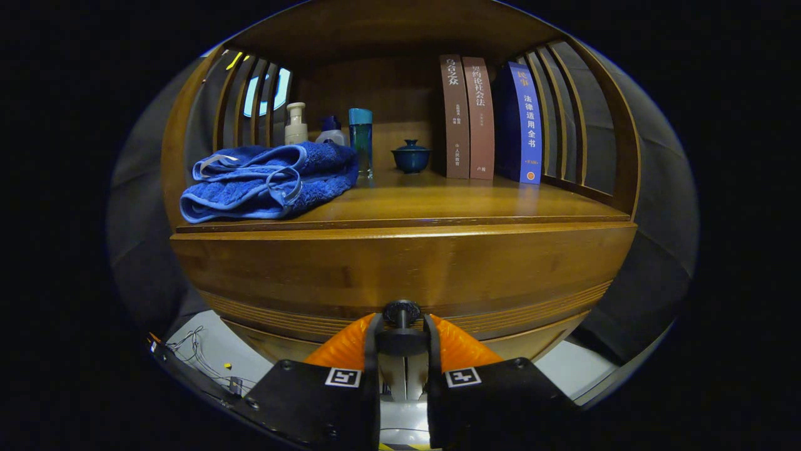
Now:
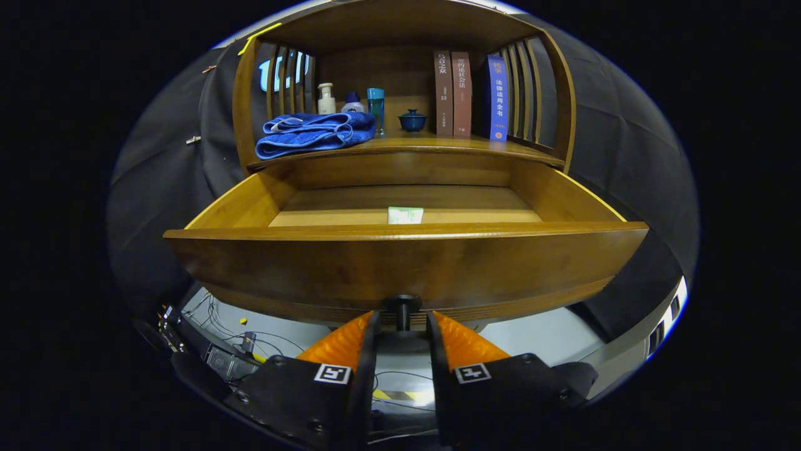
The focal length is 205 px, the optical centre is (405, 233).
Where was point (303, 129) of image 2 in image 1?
[233, 177]
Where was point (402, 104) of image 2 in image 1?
[397, 134]
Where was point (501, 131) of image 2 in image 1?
[534, 170]
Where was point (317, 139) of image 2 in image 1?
[247, 197]
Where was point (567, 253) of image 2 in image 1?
moved
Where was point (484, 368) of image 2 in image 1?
on the gripper
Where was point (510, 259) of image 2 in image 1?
moved
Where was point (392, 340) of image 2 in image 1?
on the gripper
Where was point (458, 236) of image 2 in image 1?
moved
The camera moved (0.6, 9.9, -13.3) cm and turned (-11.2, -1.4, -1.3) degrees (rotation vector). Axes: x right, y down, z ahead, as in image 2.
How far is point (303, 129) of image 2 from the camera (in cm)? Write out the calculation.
Match in image 1: (233, 177)
Lens distortion: too large to triangulate
Depth ≈ 25.5 cm
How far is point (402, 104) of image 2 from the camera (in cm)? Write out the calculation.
Match in image 1: (397, 134)
Lens distortion: too large to triangulate
Depth ≈ 50.0 cm
